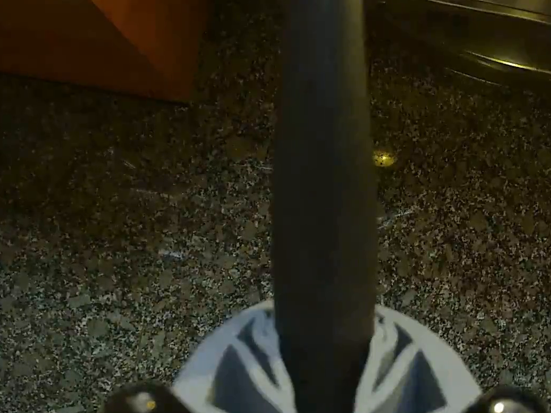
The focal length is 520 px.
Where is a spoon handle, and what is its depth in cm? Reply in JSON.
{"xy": [322, 111], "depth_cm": 9.8}
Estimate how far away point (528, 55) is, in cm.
56.9
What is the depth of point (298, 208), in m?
0.098
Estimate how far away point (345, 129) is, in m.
0.099
